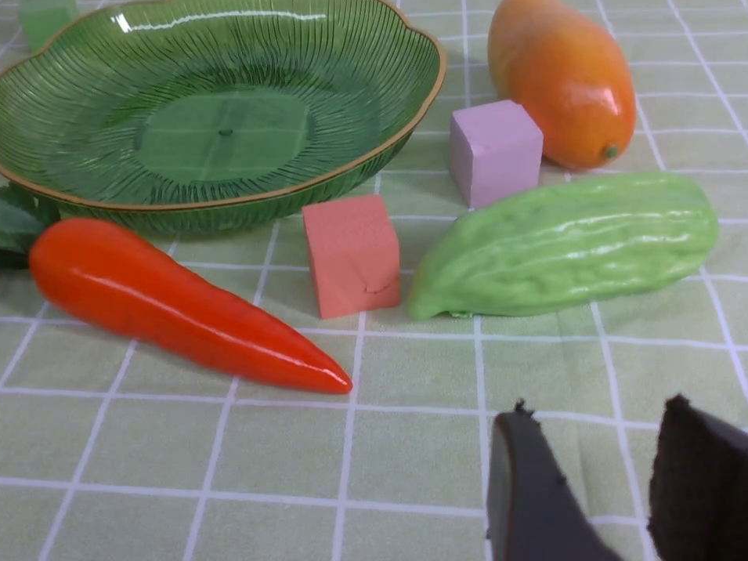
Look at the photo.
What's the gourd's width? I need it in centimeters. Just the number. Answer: 4.8
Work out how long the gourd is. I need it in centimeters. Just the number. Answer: 12.1
